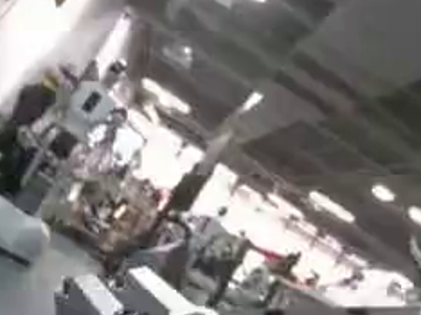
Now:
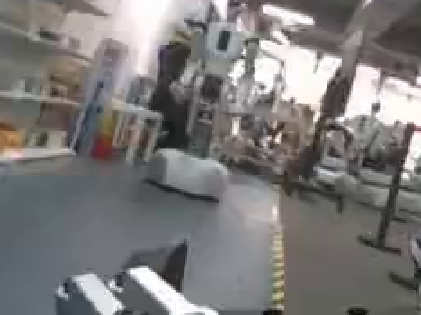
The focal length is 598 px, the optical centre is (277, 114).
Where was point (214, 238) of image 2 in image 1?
[11, 306]
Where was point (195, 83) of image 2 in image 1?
[47, 134]
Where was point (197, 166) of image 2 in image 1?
[19, 220]
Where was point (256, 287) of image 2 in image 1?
out of view
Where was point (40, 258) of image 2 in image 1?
out of view
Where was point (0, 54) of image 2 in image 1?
out of view
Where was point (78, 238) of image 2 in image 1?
out of view
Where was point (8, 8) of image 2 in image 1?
out of view
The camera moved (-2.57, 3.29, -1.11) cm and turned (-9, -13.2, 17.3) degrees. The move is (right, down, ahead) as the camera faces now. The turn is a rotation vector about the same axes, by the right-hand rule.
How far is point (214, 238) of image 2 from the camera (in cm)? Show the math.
In image 1: (11, 306)
Lens distortion: small
Corrected for the turn = (11, 306) rotated by (9, 13.2, -17.3) degrees = (216, 242)
Parallax in y = 242 - 238 = 4 px, too small to triangulate
Estimated depth: about 335.2 cm
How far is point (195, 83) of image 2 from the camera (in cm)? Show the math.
In image 1: (47, 134)
Lens distortion: small
Corrected for the turn = (47, 134) rotated by (9, 13.2, -17.3) degrees = (195, 86)
Parallax in y = 86 - 83 = 3 px, too small to triangulate
Estimated depth: about 465.6 cm
